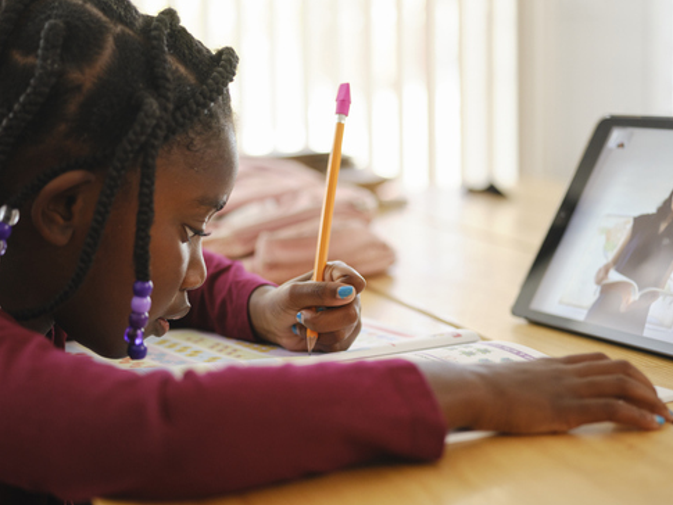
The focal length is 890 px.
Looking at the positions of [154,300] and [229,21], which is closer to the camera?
[154,300]

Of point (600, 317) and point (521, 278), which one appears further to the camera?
point (521, 278)

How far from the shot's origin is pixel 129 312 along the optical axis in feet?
2.47

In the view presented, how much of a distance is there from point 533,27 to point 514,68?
146 mm

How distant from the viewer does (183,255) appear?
763 mm

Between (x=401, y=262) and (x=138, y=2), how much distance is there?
4.47 ft

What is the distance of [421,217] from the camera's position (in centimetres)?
199

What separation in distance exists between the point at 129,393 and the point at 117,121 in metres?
0.24

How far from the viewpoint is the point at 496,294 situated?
120 cm

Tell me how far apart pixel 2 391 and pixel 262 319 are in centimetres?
46

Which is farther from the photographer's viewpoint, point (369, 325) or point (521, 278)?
point (521, 278)

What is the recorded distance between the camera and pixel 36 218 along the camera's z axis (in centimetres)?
69

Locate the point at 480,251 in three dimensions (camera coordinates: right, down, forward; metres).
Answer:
(0.24, 0.00, 1.52)

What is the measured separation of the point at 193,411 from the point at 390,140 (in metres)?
2.26

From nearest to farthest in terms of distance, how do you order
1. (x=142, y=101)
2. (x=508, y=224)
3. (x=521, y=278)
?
(x=142, y=101), (x=521, y=278), (x=508, y=224)

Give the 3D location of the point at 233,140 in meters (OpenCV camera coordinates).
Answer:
(-0.09, -0.10, 0.80)

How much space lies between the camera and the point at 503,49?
2.85 m

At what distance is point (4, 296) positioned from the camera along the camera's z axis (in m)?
0.74

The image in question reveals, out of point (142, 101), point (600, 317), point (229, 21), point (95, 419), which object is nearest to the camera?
point (95, 419)

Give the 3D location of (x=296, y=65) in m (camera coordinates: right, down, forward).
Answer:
(-0.12, -0.55, 2.64)

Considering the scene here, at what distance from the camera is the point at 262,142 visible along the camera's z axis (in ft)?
8.77

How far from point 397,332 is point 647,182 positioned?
1.03 feet

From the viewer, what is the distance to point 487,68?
2.82 m
